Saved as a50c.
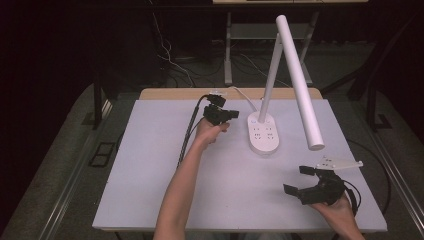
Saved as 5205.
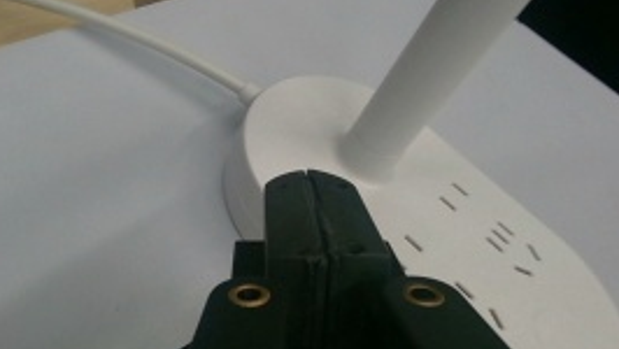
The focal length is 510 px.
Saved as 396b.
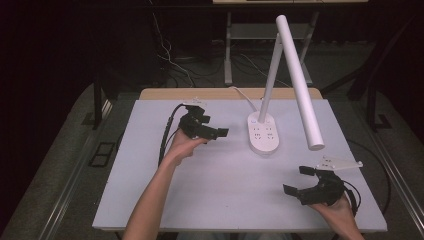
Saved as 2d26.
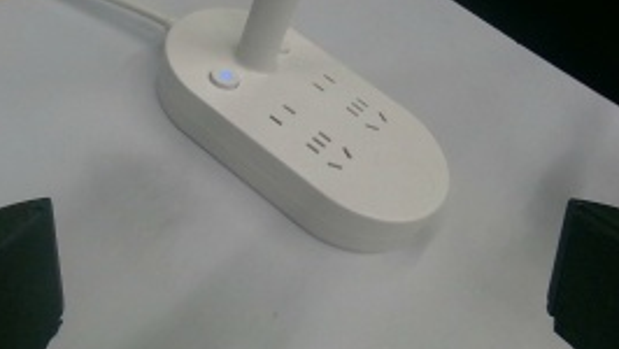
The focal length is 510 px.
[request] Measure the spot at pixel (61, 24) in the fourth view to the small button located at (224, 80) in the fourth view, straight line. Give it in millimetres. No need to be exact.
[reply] Somewhere around 116 mm.
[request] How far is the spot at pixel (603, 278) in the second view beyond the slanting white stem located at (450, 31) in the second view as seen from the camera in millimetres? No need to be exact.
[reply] 117 mm, approximately.
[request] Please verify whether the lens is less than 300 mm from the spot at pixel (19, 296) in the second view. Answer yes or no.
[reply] Yes.
